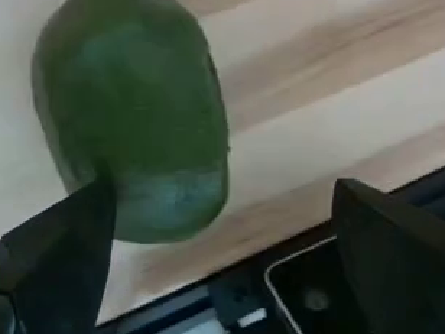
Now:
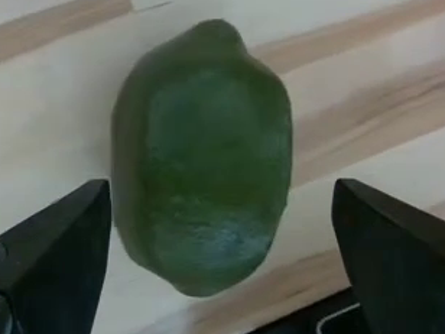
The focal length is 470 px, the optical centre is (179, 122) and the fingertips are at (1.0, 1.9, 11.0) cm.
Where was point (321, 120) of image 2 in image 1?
[267, 60]
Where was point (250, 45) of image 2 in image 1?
out of view
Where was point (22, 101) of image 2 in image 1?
out of view
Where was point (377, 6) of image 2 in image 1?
out of view
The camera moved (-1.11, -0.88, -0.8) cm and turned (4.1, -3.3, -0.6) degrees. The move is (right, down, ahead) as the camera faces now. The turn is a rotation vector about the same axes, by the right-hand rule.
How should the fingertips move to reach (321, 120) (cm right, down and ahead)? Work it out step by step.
In image 1: (267, 60)
Lens distortion: small
Corrected for the turn = (267, 60) rotated by (-4.1, 3.3, 0.6) degrees = (295, 94)
Shift in x = 295 - 321 = -26 px
Pixels from centre = 295 - 179 = 116 px
Depth = (focal length * move right - pixels from centre * move ahead) / shift = (470 * (-1.11) - 116 * (-0.8)) / (-26) = (-521.7 - (-92.8)) / (-26) = -428.9 / (-26) = 16.5 cm
Right of the camera = (x - centre x) * depth / focal length = (321 - 179) * 16.5 / 470 = 5.0 cm
Down from the camera = (y - centre y) * depth / focal length = (120 - 122) * 16.5 / 470 = -0.1 cm
Offset = (right, down, depth) - fingertips = (5.0, -0.1, 16.5) - (1.0, 1.9, 11.0) = (4.0, -2.0, 5.5) cm
Would closing now pinch that exact spot? no
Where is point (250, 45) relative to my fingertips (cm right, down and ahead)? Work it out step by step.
In image 1: out of view, so can't triangulate
Depth by eye ≈ 15.5 cm
Right of the camera = (x - centre x) * depth / focal length = (250 - 179) * 15.5 / 470 = 2.3 cm
Down from the camera = (y - centre y) * depth / focal length = (45 - 122) * 15.5 / 470 = -2.5 cm
Offset = (right, down, depth) - fingertips = (2.3, -2.5, 15.5) - (1.0, 1.9, 11.0) = (1.3, -4.4, 4.5) cm
Would closing now pinch that exact spot? no
